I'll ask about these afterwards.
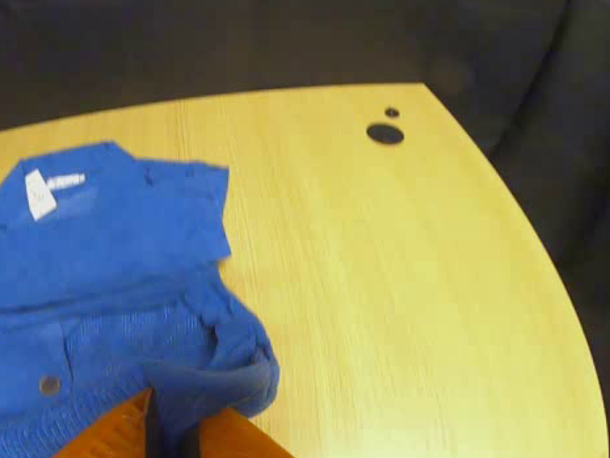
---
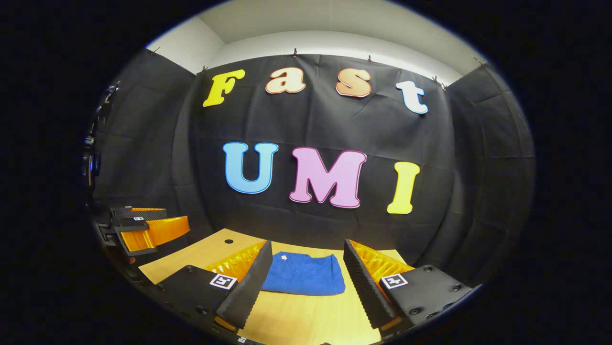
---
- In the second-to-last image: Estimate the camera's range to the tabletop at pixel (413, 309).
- approx. 400 mm
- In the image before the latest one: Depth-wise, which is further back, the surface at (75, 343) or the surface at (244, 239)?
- the surface at (244, 239)
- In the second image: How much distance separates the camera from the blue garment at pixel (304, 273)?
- approx. 499 mm
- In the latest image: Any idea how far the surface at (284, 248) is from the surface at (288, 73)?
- approx. 1120 mm
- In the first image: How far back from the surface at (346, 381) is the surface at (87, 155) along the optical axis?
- approx. 158 mm
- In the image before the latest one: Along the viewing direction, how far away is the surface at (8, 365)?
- approx. 301 mm
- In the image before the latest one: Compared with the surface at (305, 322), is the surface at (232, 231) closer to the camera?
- no
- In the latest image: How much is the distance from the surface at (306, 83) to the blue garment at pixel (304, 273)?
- approx. 1034 mm
